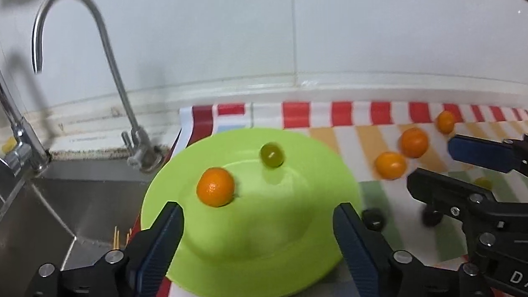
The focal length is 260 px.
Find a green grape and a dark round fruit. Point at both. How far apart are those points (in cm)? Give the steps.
Green grape: at (272, 155), depth ≈ 28.6 cm
Dark round fruit: at (375, 218), depth ≈ 20.4 cm
Offset in the image plane ≈ 10.3 cm
Depth offset = 28.6 - 20.4 = 8.2 cm
Total distance = √(offset in the image plane² + depth offset²) = √(10.3² + 8.2²) = 13.2 cm
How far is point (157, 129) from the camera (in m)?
0.395
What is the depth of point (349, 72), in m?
0.362
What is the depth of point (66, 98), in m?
0.395
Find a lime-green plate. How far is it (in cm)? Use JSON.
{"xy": [261, 245], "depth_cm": 21.9}
